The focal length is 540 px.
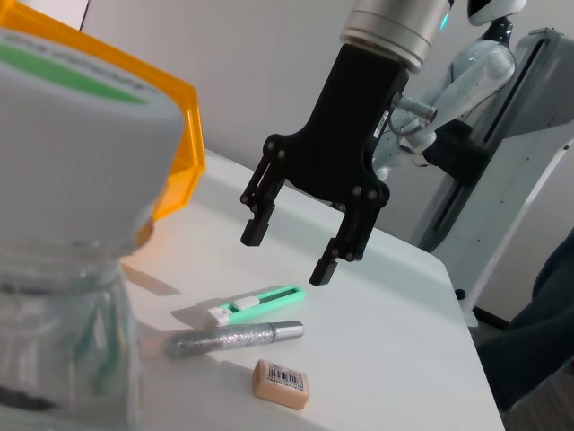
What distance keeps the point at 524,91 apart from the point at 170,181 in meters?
1.714

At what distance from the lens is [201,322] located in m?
0.367

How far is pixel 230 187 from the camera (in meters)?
0.658

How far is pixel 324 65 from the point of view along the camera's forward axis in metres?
0.766

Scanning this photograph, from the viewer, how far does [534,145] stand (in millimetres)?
1835

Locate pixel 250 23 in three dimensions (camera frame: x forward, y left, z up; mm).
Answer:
(755, 42, 267)

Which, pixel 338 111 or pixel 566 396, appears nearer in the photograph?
pixel 338 111

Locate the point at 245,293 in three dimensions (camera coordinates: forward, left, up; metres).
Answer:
(0.431, 0.028, -0.060)

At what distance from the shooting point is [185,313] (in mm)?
369

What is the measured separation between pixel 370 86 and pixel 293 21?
476 millimetres

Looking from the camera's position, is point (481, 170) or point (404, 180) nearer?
point (481, 170)

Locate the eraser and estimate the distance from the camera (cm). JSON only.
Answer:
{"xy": [282, 382], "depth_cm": 32.0}

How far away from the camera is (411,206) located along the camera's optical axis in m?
2.324

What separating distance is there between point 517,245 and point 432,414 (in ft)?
8.307

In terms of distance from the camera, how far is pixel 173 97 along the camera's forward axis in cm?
45.3

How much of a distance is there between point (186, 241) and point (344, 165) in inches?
7.74

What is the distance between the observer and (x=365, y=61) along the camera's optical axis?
0.313 meters

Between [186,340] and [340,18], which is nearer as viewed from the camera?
[186,340]
